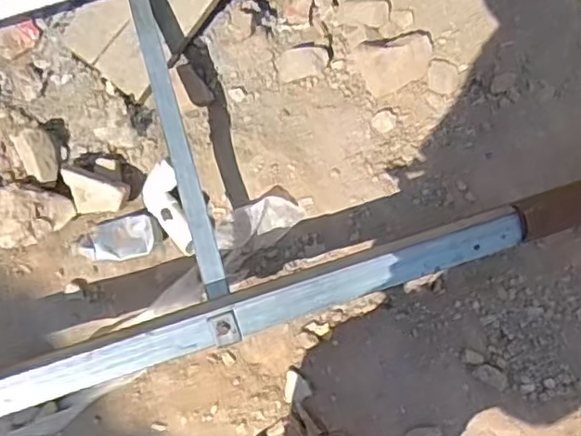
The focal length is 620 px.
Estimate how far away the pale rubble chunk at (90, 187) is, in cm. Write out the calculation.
Endpoints: (60, 173), (128, 196)
Physical span: about 13.9 cm
Span in the image = sqrt((128 - 60)^2 + (196 - 173)^2) = 72 px
Distance = focal length * physical span / span in the image = 620 * 13.9 / 72 = 119.7 cm
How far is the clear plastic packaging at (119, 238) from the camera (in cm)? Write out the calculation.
Endpoints: (76, 249), (161, 228)
Physical span: about 16.8 cm
Span in the image = sqrt((161 - 76)^2 + (249 - 228)^2) = 88 px
Distance = focal length * physical span / span in the image = 620 * 16.8 / 88 = 118.4 cm
